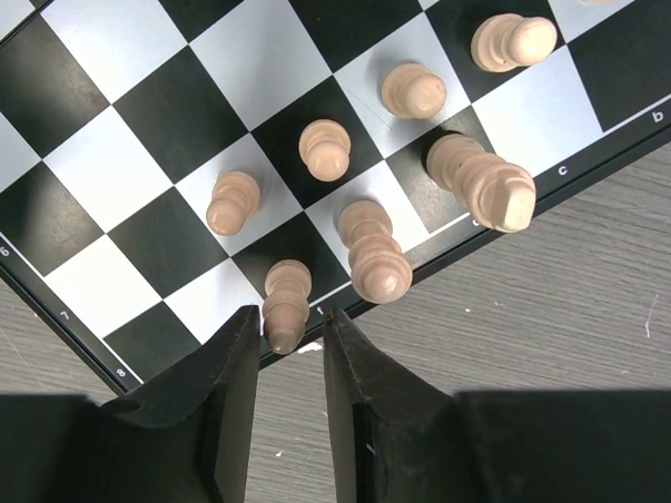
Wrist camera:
Q: How far into the scene is the spot at pixel (345, 257), counting from the camera? Report lengths in cm.
A: The camera is separated from the spot at pixel (345, 257) by 17.2 centimeters.
Q: Relative to the camera, is the spot at pixel (203, 352) nearer than the spot at pixel (76, 362)?
A: yes
Q: Please report the distance between the lens and the spot at pixel (404, 49). Report lengths in cm.
A: From where the picture was taken, the spot at pixel (404, 49) is about 14.7 centimeters away.
Q: Depth reading at the spot at pixel (43, 165)? Report lengths in cm.
A: The distance between the camera and the spot at pixel (43, 165) comes out to 15.3 centimeters.
